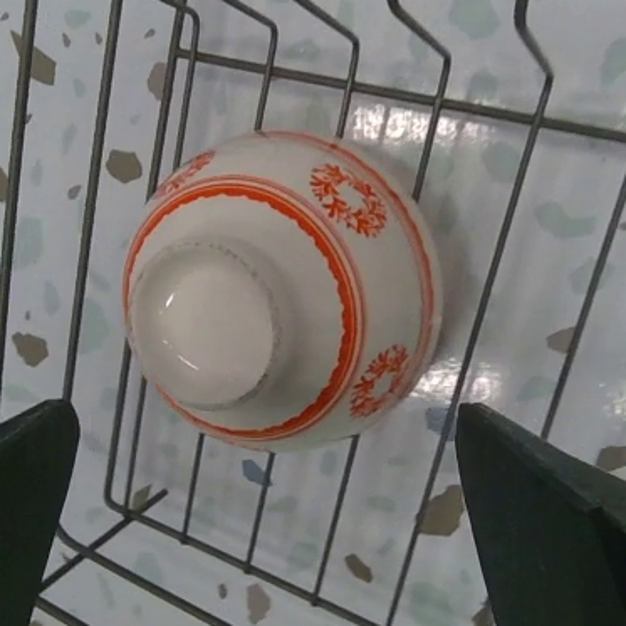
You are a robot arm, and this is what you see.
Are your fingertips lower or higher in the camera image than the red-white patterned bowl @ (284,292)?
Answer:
Lower.
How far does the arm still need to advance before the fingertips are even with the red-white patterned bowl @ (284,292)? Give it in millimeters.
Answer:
Around 42 millimeters.
